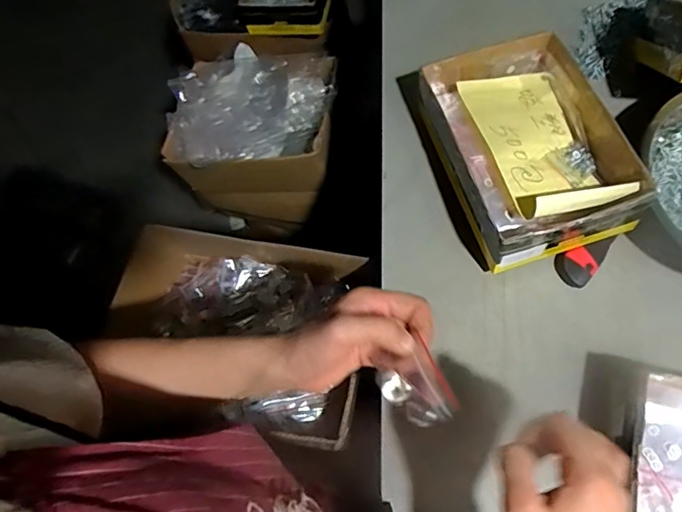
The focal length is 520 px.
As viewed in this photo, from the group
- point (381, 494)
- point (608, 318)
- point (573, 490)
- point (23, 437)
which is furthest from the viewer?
point (608, 318)

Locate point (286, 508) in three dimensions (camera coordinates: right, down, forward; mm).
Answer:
(-34, 159, 331)

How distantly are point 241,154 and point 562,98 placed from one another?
1.884 feet

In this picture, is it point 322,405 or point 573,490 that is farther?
point 322,405

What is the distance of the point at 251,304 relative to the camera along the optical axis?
2.313 feet

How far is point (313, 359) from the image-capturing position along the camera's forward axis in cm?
39.1

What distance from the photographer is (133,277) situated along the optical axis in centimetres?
66.9

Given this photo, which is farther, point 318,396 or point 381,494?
point 318,396

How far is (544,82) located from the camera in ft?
2.082

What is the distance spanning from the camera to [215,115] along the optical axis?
1014mm

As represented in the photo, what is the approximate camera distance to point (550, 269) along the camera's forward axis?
1.876ft

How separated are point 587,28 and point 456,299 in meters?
0.435

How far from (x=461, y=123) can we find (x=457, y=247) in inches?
5.79

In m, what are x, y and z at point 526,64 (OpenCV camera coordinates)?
(0.230, -0.238, 0.632)

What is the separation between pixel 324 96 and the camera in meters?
0.958

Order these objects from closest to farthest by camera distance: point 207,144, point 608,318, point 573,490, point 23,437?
point 23,437
point 573,490
point 608,318
point 207,144

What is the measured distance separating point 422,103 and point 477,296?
9.27 inches

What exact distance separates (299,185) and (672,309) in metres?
0.691

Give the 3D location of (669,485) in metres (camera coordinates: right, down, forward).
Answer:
(0.306, 0.214, 0.465)

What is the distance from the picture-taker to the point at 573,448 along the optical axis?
32.9 centimetres

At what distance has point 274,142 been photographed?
1.004 m

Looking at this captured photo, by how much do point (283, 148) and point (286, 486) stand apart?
74.7 cm
